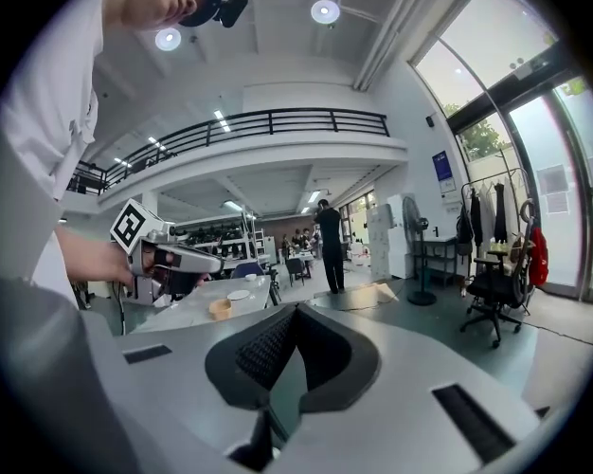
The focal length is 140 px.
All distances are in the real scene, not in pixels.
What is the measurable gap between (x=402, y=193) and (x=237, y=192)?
154.50 inches

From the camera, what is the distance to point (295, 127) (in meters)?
2.384

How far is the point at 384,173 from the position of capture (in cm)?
304.5

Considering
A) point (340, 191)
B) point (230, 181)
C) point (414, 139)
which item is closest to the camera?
point (414, 139)

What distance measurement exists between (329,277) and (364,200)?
3.290m

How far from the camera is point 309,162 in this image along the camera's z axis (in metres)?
2.262

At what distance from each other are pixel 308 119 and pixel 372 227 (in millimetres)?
2856

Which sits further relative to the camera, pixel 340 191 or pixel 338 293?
pixel 340 191

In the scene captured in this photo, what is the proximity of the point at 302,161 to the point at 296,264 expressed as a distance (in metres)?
2.331

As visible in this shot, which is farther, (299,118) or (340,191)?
(340,191)

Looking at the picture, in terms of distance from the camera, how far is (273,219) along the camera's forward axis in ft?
18.908

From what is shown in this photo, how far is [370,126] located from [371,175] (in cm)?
130.5

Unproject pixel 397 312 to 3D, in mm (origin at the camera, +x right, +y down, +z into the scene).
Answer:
(1220, 914, 1406)

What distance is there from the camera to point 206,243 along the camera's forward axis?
7.285 ft

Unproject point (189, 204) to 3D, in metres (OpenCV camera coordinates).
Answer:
(-3.369, -1.034, 3.888)

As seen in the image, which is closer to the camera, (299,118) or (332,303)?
(332,303)

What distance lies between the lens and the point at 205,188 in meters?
3.178

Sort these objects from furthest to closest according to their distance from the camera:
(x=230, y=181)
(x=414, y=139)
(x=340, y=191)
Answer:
(x=340, y=191) > (x=230, y=181) > (x=414, y=139)

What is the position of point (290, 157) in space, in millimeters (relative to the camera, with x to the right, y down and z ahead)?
(-100, -1263, 2118)

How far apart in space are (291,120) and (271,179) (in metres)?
1.435

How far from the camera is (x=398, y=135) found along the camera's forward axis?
7.705 ft

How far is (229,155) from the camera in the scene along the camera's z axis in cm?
205.8

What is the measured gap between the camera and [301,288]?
10.683 feet
